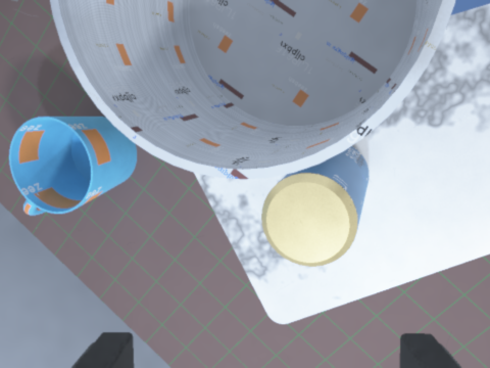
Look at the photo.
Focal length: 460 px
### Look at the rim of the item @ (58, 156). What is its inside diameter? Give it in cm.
7

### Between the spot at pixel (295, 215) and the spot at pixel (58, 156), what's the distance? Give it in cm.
26

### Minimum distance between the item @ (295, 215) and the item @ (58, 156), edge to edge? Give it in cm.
15

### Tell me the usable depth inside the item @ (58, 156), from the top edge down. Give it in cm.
7

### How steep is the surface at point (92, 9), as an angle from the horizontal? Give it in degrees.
90

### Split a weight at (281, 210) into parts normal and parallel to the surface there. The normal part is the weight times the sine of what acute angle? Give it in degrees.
90

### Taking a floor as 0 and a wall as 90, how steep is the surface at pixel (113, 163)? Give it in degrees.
85

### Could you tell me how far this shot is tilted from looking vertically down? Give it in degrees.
22

